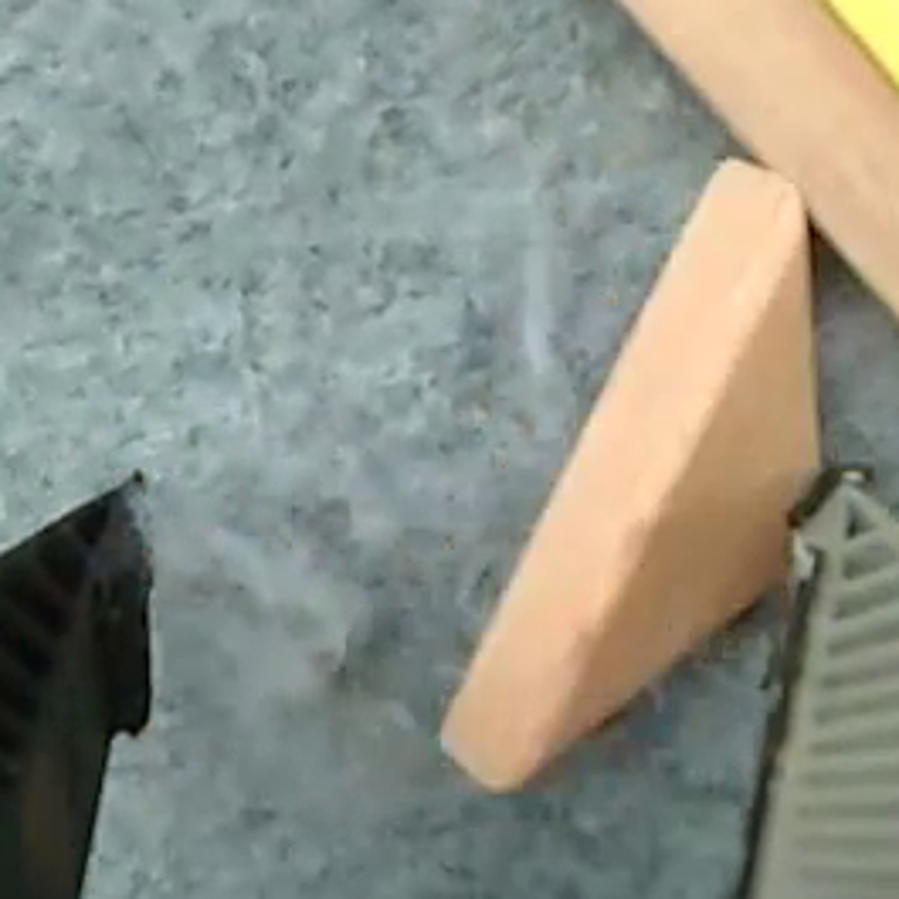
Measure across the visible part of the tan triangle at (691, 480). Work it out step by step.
Real size: about 4.2 cm
Edges: (558, 754), (809, 242)
Size in pixels = sqrt((809 - 558)^2 + (754 - 242)^2) = 570 px
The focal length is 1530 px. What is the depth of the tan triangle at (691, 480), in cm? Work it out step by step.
Distance = focal length * real size / size in pixels = 1530 * 4.2 / 570 = 11.3 cm
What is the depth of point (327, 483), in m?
0.125
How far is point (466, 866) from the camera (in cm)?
13.9
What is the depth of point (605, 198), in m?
0.115
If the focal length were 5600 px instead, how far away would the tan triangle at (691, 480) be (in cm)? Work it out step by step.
Distance = focal length * real size / size in pixels = 5600 * 4.2 / 570 = 41.3 cm
